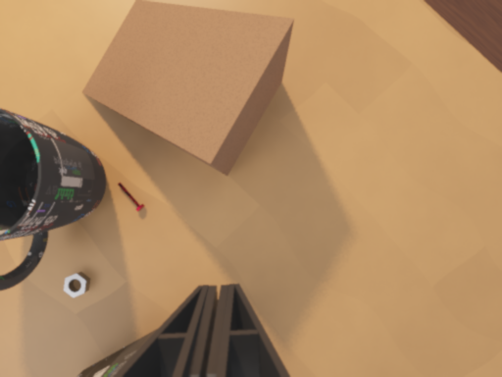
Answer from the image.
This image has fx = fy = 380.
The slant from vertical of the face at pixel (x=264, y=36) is 52 deg.
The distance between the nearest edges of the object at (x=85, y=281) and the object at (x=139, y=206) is 65mm.
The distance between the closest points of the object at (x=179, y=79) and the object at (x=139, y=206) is 46mm.
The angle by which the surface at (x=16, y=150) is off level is 84 deg.
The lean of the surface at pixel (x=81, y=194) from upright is 3 deg.
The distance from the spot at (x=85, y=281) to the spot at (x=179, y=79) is 170mm.
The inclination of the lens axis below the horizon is 88 deg.
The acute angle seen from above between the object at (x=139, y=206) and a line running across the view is 48 deg.
